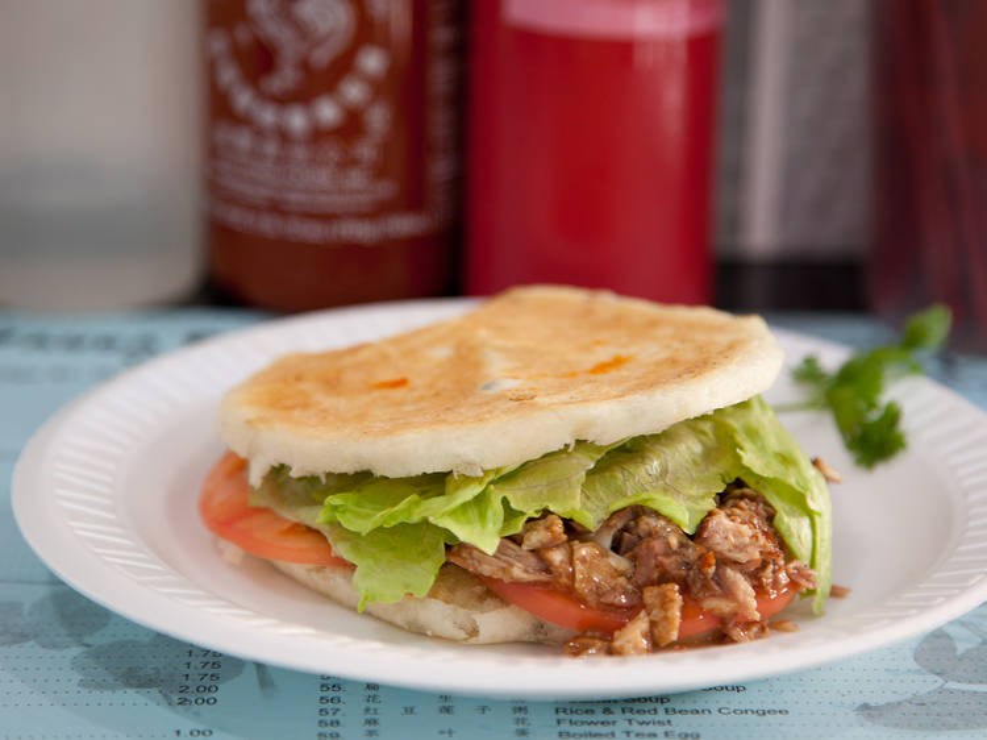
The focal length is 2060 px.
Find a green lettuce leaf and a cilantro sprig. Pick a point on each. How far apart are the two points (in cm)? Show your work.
Green lettuce leaf: pixel (567, 489), depth ≈ 42.9 cm
Cilantro sprig: pixel (870, 385), depth ≈ 53.2 cm
Difference in the image plane ≈ 8.4 cm
Depth difference = 53.2 - 42.9 = 10.3 cm
Total distance = sqrt(difference in the image plane^2 + depth difference^2) = sqrt(8.4^2 + 10.3^2) = 13.3 cm
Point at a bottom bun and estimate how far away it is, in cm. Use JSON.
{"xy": [438, 607], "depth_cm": 43.4}
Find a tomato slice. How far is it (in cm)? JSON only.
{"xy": [616, 616], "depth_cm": 43.2}
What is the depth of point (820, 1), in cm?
71.2
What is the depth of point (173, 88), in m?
0.69
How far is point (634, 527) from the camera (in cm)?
44.1
